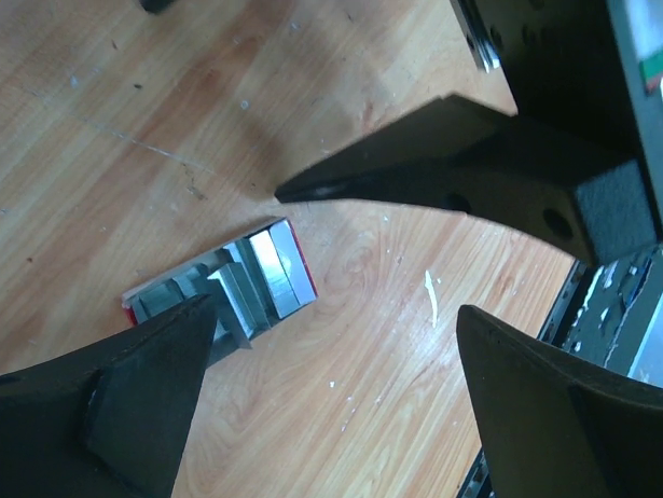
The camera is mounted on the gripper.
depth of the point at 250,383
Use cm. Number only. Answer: 17.9
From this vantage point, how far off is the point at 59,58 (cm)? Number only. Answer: 13.1
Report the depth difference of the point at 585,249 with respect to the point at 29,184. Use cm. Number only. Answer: -5.0
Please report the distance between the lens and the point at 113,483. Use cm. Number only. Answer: 8.5
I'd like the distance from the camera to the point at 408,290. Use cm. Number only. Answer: 22.3
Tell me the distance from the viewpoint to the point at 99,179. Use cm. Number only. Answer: 14.0
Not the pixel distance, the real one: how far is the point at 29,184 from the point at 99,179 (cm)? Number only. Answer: 1.9
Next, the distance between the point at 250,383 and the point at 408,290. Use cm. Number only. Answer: 9.4
